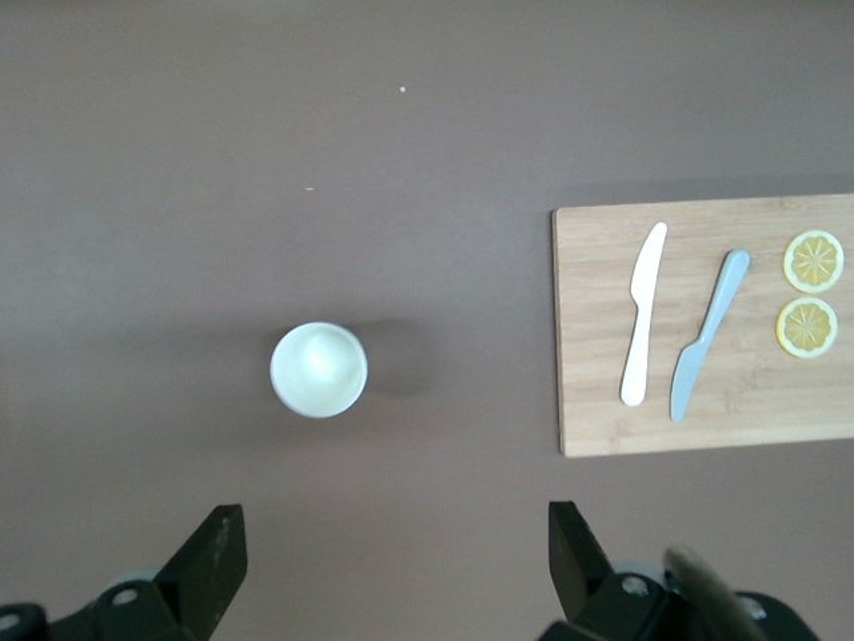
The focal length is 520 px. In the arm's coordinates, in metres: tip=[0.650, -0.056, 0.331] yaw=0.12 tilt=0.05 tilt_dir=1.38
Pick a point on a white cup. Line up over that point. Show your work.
White cup: at (318, 363)
Going straight down, the gripper lands at: (409, 362)
Gap right in the image ≈ -0.077 m
Gap up in the image ≈ 0.008 m
Image right, in the arm's axes = (cos(yaw), sin(yaw)) = (cos(0.12), sin(0.12)) = (0.993, 0.120)
Image up, in the arm's axes = (-sin(yaw), cos(yaw)) = (-0.120, 0.993)
Move = gap right × image right + gap up × image up = -0.077 × (0.993, 0.120) + 0.008 × (-0.120, 0.993) = (-0.077, -0.001) m
Target = tip + move = (0.650, -0.056) + (-0.077, -0.001) = (0.573, -0.057) m
Length of the move = √((-0.077)² + (-0.001)²) = 0.077 m
Already lined up (within 0.02 m)? 0.077 ≥ 0.02, so no
